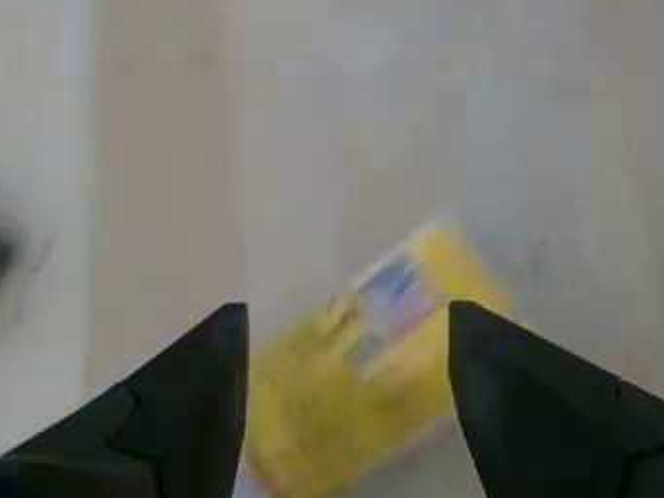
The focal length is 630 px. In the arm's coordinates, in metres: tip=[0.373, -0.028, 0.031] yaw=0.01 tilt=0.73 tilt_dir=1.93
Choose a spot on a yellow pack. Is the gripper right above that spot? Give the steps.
Yellow pack: pixel (351, 394)
Where the gripper would land: (372, 342)
Offset right in the image ≈ -0.005 m
Offset up in the image ≈ -0.011 m
Image right, in the arm's axes = (cos(yaw), sin(yaw)) = (cos(0.01), sin(0.01)) = (1.000, 0.010)
Image up, in the arm's axes = (-sin(yaw), cos(yaw)) = (-0.010, 1.000)
Move = offset right × image right + offset up × image up = -0.005 × (1.000, 0.010) + (-0.011) × (-0.010, 1.000) = (-0.005, -0.011) m
Target = tip + move = (0.373, -0.028) + (-0.005, -0.011) = (0.368, -0.039) m
Distance to move = √((-0.005)² + (-0.011)²) = 0.012 m
Lined up (within 0.02 m)? 0.012 < 0.02, so yes
